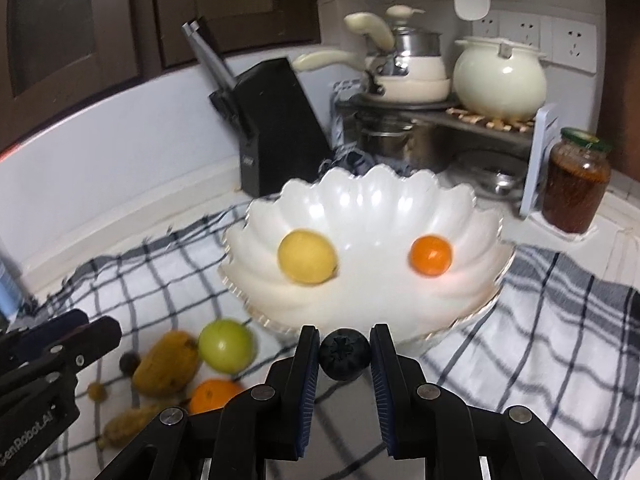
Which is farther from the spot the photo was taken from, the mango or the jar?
the jar
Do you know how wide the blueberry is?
0.020 m
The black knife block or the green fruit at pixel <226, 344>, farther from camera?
the black knife block
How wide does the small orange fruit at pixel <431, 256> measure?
0.047 m
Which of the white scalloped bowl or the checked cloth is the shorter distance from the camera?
the checked cloth
